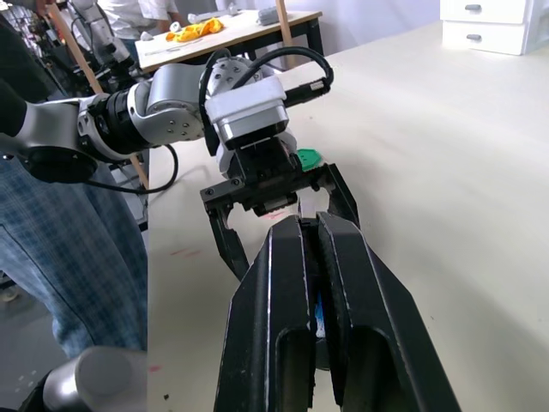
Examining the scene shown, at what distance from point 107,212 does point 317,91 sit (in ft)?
2.722

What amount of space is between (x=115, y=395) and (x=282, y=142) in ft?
1.142

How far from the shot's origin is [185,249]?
0.323m

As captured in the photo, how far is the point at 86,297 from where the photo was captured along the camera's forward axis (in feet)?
2.239

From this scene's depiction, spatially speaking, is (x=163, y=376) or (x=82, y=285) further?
(x=82, y=285)

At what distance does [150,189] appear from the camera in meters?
0.446

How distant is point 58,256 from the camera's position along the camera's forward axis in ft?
2.014

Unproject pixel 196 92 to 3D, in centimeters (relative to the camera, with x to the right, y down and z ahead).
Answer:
(-7.0, -9.3, 30.0)

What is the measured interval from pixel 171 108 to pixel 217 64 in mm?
55

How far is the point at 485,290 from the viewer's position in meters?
0.213

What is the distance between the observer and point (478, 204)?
279mm

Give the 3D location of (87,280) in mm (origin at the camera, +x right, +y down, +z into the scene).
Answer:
(-379, 169, 676)

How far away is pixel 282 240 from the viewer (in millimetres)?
75

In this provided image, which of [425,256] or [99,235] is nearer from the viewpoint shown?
[425,256]

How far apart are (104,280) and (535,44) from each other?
89.7cm

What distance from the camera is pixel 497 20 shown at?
0.563m

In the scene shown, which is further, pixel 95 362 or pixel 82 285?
pixel 82 285
